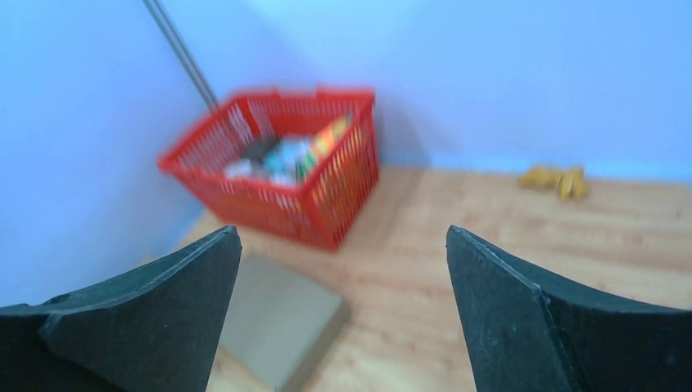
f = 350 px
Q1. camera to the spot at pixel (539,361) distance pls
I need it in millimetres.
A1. 78

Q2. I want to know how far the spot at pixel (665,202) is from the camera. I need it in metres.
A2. 0.633

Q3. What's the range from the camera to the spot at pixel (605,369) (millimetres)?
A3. 60

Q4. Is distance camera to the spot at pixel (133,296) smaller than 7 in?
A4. yep

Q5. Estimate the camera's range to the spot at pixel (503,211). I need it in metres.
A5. 0.717

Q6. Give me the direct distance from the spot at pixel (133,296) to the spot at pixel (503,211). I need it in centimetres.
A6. 74.3

